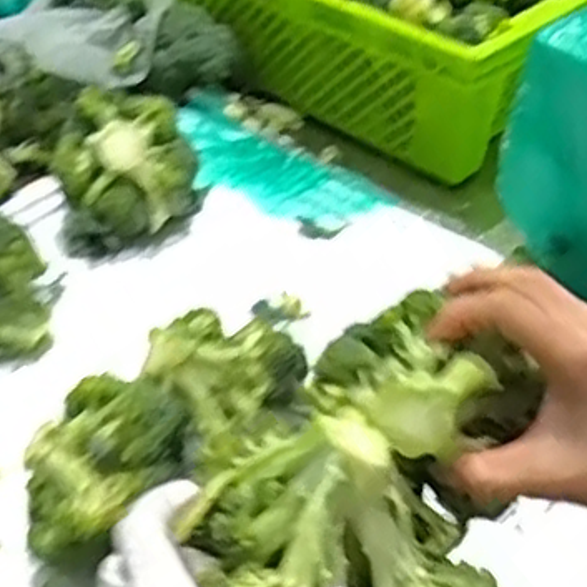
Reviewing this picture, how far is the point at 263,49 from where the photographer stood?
3.573 feet

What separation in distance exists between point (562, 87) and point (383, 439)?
1.369ft

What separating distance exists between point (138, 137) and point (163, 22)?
211 millimetres

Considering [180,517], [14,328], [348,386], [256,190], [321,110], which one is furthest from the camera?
[321,110]

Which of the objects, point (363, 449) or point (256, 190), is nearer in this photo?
point (363, 449)

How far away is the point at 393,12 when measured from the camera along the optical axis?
36.73 inches

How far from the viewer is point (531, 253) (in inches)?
31.77

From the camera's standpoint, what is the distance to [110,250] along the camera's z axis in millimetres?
893

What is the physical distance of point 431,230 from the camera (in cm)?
83.5

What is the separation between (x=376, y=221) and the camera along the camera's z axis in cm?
87.1

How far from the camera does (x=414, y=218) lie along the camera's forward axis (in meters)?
0.853

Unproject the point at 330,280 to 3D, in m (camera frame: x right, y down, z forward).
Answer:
(0.030, -0.011, 0.839)

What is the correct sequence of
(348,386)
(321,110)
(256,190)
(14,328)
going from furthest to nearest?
(321,110) > (256,190) > (14,328) > (348,386)

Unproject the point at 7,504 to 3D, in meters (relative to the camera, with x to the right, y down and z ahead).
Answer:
(-0.193, 0.142, 0.699)

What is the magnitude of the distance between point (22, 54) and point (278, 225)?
1.019 feet

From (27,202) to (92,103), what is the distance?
4.26 inches

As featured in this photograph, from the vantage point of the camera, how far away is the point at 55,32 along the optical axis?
1.027 metres

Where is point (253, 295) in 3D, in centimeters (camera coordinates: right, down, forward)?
(-3.3, 0.1, 85.1)

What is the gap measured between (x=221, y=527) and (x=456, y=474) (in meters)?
0.102

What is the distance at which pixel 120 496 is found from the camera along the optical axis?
0.605 metres

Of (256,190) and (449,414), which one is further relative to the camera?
(256,190)

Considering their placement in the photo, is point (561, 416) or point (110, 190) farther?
point (110, 190)

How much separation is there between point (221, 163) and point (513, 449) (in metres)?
0.621
